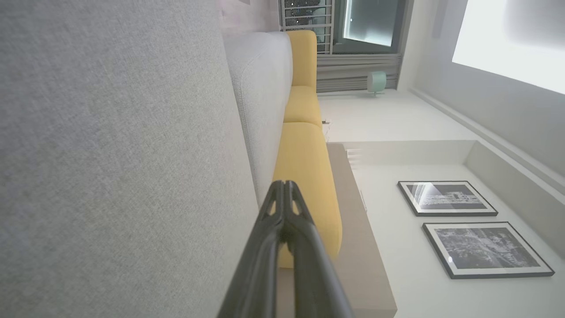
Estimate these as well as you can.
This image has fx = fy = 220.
Tell me which of the spot at pixel (355, 66) and the spot at pixel (482, 161) is more distant from the lens. Reply in plain English.
From the camera's viewpoint, the farther of the spot at pixel (355, 66) and the spot at pixel (482, 161) is the spot at pixel (355, 66).

What distance is the spot at pixel (404, 65) from the camera at? A rough figure will do. Reply in plain English.
The spot at pixel (404, 65) is at a depth of 3.5 m.

The spot at pixel (102, 50) further away than the spot at pixel (421, 111)?
no

Looking at this photo, is the spot at pixel (123, 56) farther from the camera than the spot at pixel (311, 40)?
no

How far do you reckon the spot at pixel (482, 161) is from the spot at pixel (102, 50)? A rough figure will do. Reply in plain English.
The real-world distance between the spot at pixel (482, 161) and the spot at pixel (102, 50) is approximately 2.7 m.

